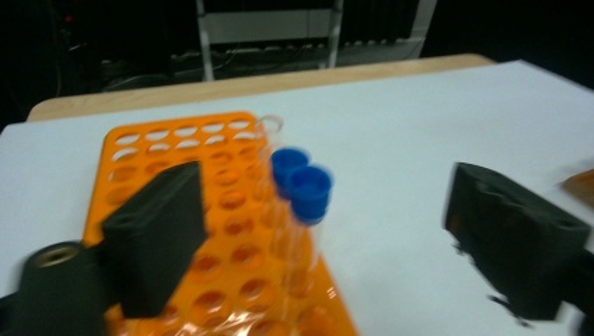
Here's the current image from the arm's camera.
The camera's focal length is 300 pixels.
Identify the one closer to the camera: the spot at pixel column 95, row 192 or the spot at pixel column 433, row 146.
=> spot at pixel column 95, row 192
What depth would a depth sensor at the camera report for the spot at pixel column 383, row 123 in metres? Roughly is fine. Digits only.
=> 0.37
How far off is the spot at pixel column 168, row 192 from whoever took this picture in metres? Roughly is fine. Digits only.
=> 0.07
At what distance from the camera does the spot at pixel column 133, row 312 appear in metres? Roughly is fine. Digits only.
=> 0.07
